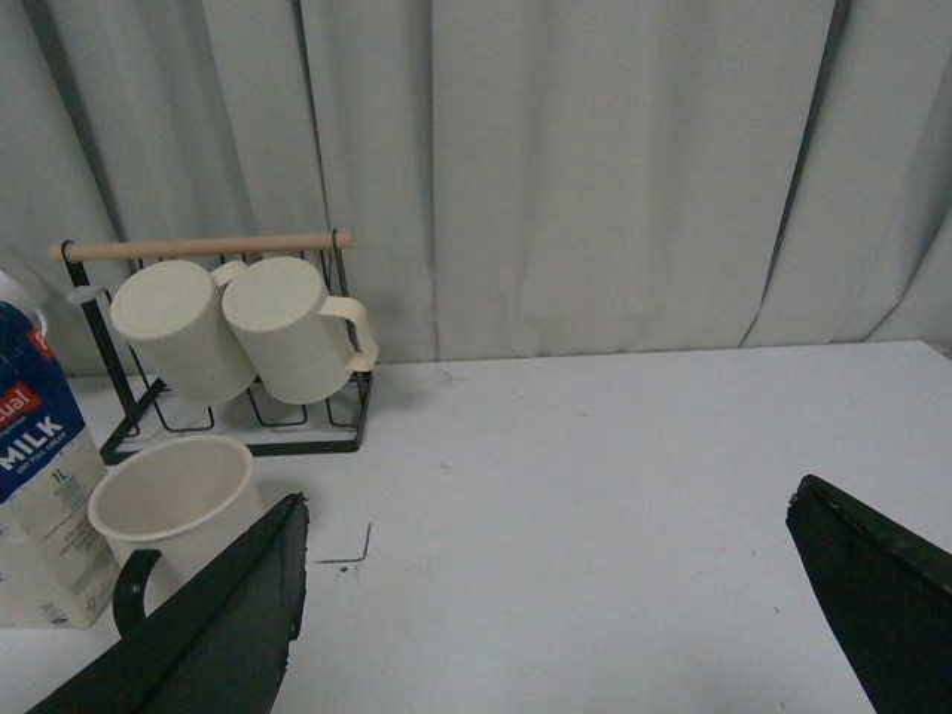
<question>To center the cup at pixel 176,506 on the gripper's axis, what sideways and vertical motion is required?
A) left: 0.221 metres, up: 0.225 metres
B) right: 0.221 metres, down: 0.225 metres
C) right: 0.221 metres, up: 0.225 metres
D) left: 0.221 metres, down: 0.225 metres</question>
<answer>D)</answer>
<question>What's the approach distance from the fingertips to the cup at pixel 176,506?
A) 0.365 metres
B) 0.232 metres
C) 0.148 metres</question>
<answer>B)</answer>
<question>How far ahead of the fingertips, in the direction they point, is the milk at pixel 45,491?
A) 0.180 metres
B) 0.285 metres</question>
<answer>A)</answer>
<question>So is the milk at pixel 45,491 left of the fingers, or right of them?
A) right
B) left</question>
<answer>B)</answer>
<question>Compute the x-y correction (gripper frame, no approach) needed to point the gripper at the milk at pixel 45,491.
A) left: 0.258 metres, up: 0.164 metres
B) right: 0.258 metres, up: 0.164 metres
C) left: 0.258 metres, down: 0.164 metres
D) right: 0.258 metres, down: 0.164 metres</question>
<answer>C)</answer>
